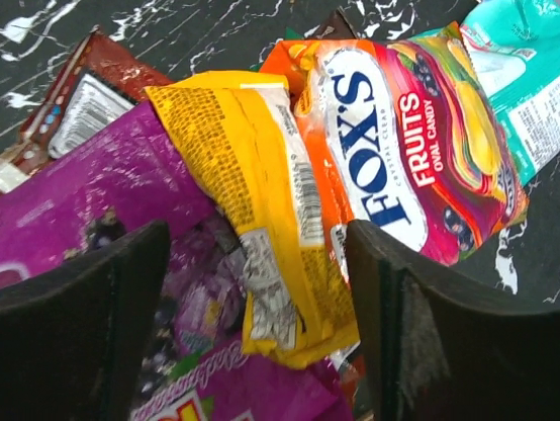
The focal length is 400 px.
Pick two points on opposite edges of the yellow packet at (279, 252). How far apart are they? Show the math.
Actual size ~ 11.9 cm
Edges: (211, 72), (319, 359)
Size in the image = sqrt((319 - 211)**2 + (359 - 72)**2) = 307 px
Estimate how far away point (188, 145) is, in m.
0.143
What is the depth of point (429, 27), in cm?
30.8
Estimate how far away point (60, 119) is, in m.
0.218
